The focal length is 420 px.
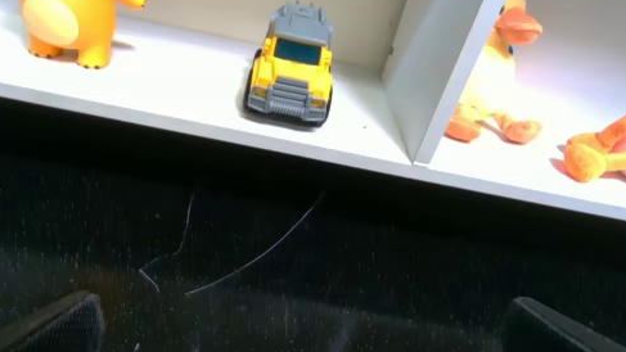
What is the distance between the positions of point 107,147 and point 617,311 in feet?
1.625

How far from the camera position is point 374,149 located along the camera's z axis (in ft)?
1.025

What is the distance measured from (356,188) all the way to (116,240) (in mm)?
247

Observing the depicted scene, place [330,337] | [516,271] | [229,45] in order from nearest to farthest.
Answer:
[330,337] → [516,271] → [229,45]

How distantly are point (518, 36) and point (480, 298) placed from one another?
0.216 m

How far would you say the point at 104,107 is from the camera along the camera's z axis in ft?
0.920

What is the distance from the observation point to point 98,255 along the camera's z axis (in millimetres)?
288

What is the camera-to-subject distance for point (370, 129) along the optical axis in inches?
13.36

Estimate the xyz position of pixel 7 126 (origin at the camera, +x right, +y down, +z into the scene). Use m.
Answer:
(-0.302, -0.050, 0.387)

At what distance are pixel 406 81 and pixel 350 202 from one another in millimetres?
129

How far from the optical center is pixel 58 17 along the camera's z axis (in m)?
0.283

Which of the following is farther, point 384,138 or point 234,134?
point 384,138

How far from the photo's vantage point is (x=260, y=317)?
0.279m

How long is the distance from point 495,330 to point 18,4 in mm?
520

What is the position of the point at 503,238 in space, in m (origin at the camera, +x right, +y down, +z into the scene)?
(0.193, 0.064, 0.439)

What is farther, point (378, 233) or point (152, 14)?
point (152, 14)

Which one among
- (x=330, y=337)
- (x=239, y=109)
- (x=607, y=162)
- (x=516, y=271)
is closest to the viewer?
(x=330, y=337)

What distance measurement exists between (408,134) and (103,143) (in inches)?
11.51

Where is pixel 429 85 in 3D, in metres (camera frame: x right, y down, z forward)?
(0.084, -0.065, 0.312)

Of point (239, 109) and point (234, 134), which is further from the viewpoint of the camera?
point (239, 109)

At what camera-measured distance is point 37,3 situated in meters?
0.280

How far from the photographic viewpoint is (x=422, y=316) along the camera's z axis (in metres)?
0.319

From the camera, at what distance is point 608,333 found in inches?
13.99
